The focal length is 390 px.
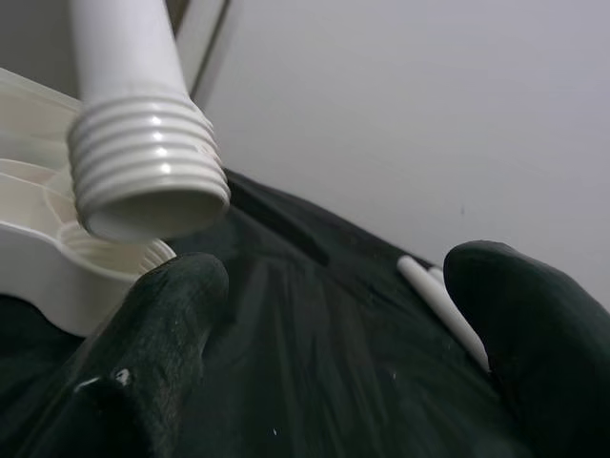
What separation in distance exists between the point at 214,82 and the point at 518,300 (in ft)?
2.148

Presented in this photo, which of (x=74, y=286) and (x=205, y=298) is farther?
(x=74, y=286)

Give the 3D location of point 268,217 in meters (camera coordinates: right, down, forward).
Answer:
(-0.047, -0.009, 0.481)

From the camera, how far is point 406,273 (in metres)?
0.526

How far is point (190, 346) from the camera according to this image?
0.072 m

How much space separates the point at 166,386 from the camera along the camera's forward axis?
2.45 inches

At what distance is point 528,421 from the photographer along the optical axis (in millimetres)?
70

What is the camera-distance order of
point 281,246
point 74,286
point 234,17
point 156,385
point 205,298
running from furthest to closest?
point 234,17, point 281,246, point 74,286, point 205,298, point 156,385

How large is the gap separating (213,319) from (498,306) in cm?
6.3

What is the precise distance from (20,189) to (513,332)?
0.761 feet

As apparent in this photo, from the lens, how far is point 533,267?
7.7 centimetres

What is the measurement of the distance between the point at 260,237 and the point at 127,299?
0.347 metres

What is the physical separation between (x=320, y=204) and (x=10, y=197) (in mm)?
511

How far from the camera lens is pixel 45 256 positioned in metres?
0.171

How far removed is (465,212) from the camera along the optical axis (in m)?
0.704

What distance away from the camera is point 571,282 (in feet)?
0.239

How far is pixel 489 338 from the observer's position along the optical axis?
8.3 cm

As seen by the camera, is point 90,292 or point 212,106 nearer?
point 90,292

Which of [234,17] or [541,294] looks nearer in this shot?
[541,294]

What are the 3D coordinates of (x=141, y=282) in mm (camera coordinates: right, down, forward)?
(-34, 12, 78)

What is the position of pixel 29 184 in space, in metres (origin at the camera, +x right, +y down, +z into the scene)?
(-0.148, -0.021, 0.204)

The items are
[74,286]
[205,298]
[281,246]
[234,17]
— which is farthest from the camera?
[234,17]
